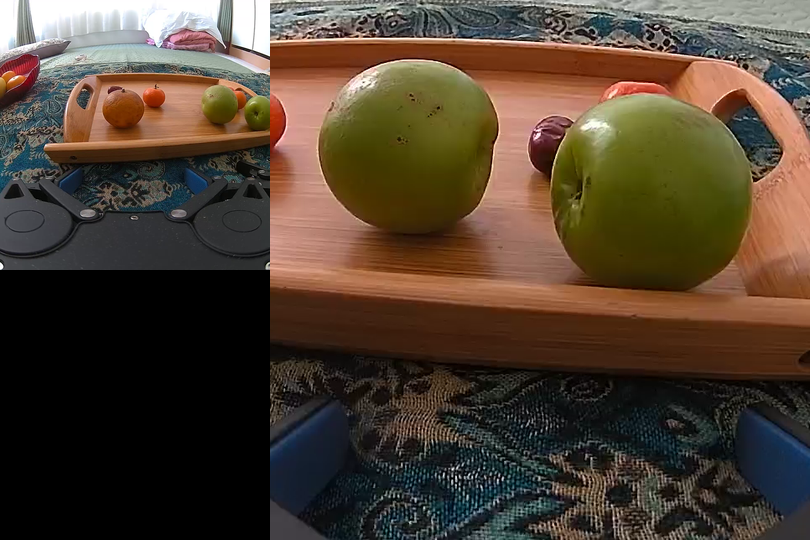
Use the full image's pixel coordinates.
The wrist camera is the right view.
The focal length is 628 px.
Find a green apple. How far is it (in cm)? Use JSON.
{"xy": [650, 191], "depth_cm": 16.0}
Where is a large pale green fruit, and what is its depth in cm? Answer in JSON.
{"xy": [409, 147], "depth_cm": 18.1}
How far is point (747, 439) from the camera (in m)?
0.13
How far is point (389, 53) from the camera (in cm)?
36.7
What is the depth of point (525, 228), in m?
0.22
